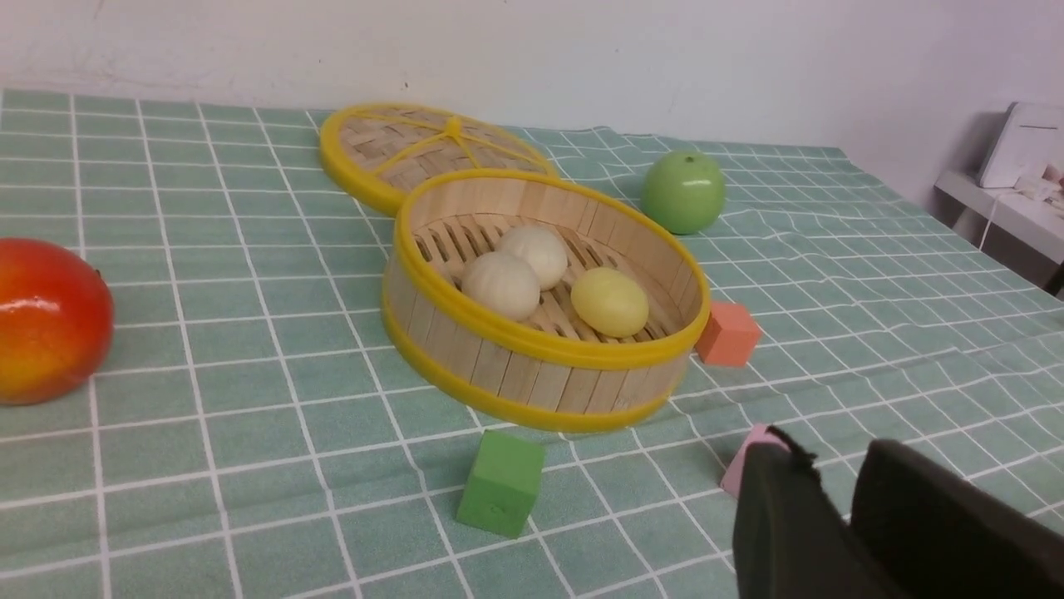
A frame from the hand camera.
With the gripper opened to 100 mm, will the basket near (555, 377) fit between the fingers? Answer in JSON.
Answer: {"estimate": false}
How far does the camera sit from the basket near (555, 377) in mm? Answer in JSON.
Answer: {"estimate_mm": 430}
